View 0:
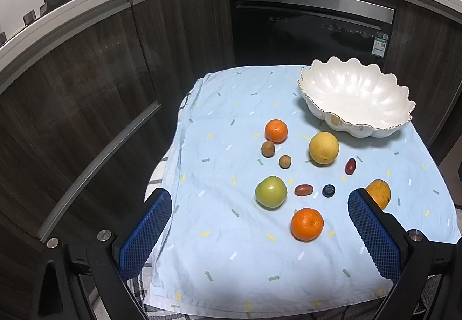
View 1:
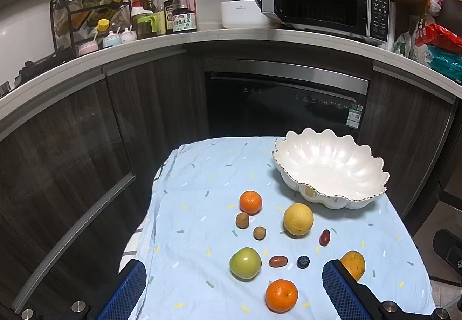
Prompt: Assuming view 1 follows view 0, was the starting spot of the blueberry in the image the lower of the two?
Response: no

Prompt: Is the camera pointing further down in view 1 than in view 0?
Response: no

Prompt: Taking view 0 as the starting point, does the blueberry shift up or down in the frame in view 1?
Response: down

